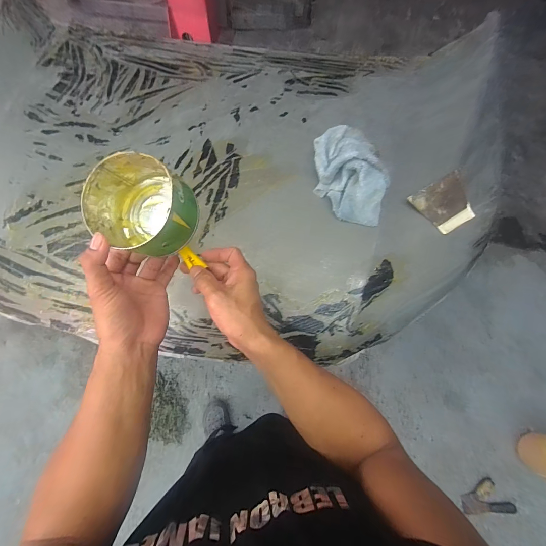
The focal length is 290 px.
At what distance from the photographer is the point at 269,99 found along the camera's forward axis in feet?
2.216

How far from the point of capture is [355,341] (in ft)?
1.719

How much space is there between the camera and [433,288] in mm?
564

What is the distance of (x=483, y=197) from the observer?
2.054ft

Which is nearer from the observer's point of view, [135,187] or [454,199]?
[135,187]

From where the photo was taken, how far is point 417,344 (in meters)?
1.418

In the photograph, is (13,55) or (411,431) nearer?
(13,55)

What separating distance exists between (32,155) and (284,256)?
23.37 inches

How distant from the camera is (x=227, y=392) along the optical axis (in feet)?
4.445

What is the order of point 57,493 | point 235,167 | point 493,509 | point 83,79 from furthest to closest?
point 493,509
point 83,79
point 235,167
point 57,493

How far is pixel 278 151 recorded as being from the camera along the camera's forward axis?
61.1 cm

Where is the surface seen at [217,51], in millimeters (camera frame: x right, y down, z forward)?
(-145, -582, 759)

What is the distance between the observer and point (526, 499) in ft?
3.971

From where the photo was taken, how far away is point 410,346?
1.410 metres

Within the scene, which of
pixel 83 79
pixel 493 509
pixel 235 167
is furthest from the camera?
pixel 493 509

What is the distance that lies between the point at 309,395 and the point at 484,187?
24.11 inches

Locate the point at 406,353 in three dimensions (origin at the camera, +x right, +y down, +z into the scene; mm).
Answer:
(651, 391, 1401)

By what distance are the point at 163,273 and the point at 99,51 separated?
76.3 centimetres

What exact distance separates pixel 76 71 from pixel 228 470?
96.1 cm

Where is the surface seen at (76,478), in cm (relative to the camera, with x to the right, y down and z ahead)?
(-19.5, 20.4, 28.6)

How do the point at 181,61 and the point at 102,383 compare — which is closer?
the point at 102,383

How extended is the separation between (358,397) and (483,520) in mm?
1399

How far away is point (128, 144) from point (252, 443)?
0.637 metres
